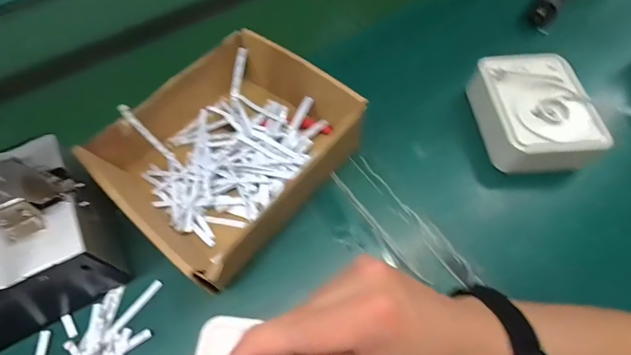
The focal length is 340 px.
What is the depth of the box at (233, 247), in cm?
33.7
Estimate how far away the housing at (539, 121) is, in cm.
36.1
